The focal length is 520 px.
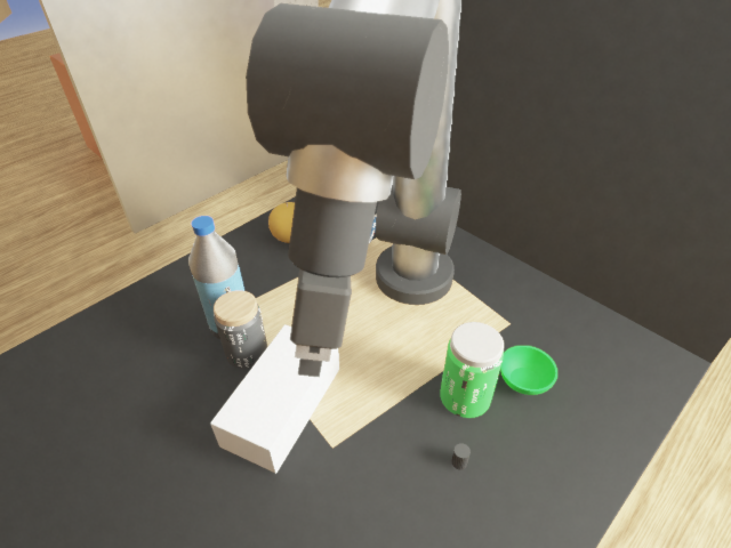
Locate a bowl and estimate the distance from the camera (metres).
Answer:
[528,370], 0.804 metres

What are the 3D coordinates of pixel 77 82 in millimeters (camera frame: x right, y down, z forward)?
(-994, -659, 1790)

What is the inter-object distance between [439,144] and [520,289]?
0.360 meters

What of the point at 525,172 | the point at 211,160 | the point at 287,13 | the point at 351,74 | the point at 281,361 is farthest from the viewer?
the point at 211,160

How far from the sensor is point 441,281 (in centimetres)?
90.4

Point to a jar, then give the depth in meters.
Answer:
(471, 369), 0.671 meters

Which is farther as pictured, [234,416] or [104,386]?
[104,386]

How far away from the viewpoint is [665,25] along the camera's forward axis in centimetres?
83.6

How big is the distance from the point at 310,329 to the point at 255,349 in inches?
16.16

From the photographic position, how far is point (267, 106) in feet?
1.153

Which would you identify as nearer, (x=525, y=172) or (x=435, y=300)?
(x=435, y=300)

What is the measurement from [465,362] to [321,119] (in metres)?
0.420

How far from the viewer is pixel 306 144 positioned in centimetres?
36.5

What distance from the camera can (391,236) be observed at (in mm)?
843

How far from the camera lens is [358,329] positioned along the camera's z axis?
87.2cm

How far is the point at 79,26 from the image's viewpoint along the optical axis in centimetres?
171.4

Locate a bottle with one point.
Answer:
(213, 267)

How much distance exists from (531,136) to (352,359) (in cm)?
63.9

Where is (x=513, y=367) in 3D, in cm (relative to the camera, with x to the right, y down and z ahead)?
(22.9, 14.4, 80.6)

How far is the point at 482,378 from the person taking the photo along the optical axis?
0.678 meters
